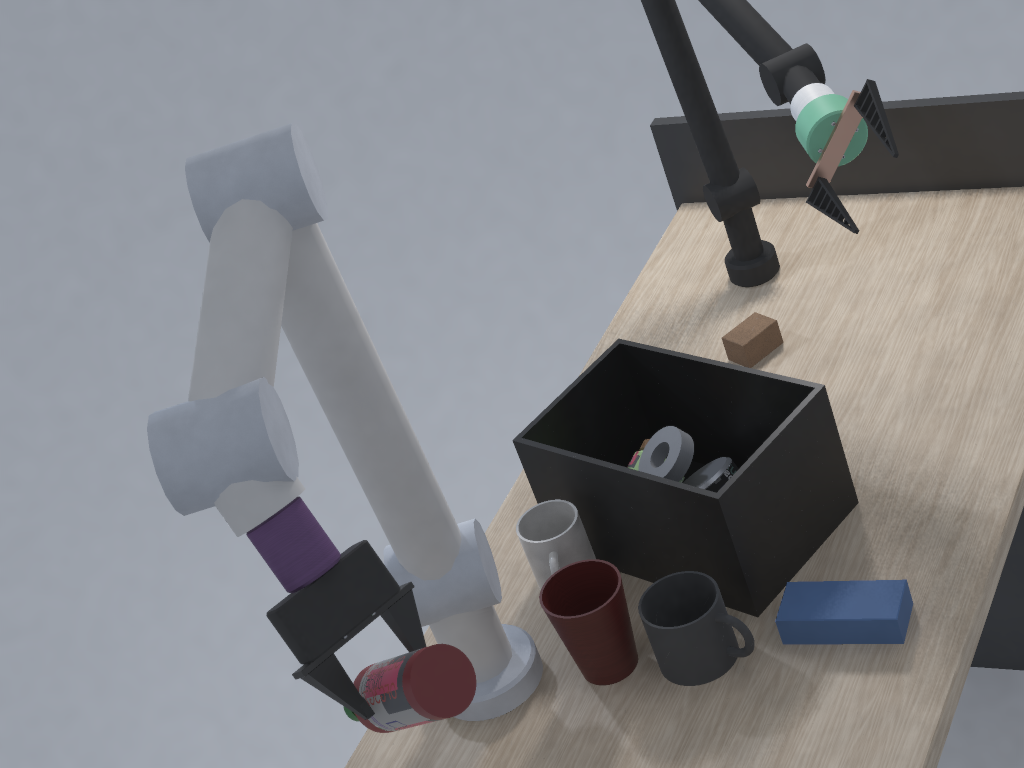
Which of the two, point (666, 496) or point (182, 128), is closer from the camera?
point (666, 496)

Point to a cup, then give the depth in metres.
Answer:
[592,619], 2.113 metres

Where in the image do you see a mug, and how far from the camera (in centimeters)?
(695,641), 210.3 centimeters

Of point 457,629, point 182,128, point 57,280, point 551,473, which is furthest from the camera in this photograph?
point 182,128

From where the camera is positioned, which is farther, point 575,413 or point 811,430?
point 575,413

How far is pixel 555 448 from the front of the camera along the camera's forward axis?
89.15 inches

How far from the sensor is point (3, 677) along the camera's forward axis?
416.2 cm

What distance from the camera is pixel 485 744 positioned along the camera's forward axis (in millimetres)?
2167

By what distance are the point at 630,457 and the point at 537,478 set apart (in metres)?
0.174

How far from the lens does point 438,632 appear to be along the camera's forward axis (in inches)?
85.28

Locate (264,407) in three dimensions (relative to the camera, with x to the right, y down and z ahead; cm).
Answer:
(-20.8, 2.0, 170.2)

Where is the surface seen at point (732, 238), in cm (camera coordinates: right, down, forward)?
(29.4, -19.4, 269.6)

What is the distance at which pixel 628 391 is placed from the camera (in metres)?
2.424

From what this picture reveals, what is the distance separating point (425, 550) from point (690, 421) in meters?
0.454

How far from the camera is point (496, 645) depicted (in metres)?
2.184

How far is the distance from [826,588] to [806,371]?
1.483 feet

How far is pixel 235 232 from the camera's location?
1774mm

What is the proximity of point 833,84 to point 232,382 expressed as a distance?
141.53 inches

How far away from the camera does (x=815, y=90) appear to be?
7.357 feet
